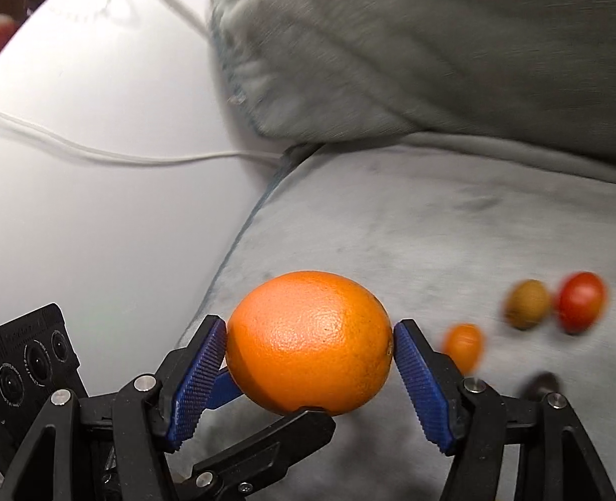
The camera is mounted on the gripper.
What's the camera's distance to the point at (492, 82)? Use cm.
14.5 centimetres
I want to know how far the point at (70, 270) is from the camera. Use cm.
25.9 centimetres
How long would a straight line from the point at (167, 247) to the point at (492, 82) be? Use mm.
348 millimetres
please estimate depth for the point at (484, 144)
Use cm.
20.4 centimetres
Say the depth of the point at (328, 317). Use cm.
10.4 centimetres
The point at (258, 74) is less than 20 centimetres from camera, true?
no
